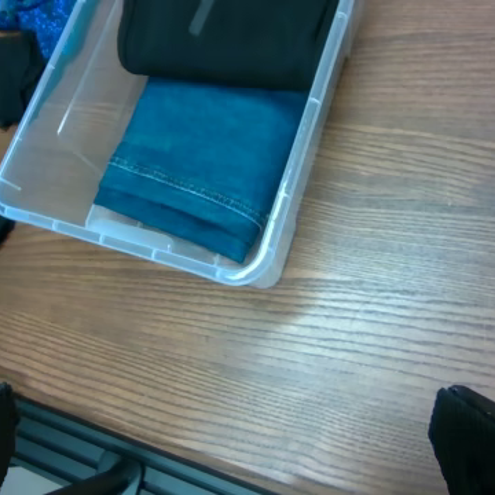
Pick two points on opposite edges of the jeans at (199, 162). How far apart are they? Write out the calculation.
Real size ≈ 15.8 cm
Endpoints: (170, 233), (230, 88)
Size in the image = √((230 - 170)² + (233 - 88)²) = 157 px
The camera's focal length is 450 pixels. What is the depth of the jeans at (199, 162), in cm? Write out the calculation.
Depth = focal length · real size / size in the image = 450 · 15.8 / 157 = 45.3 cm
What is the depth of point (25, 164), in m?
0.43
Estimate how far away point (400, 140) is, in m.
0.45
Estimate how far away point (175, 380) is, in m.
0.45
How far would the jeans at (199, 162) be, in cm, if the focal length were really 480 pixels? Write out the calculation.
Depth = focal length · real size / size in the image = 480 · 15.8 / 157 = 48.3 cm
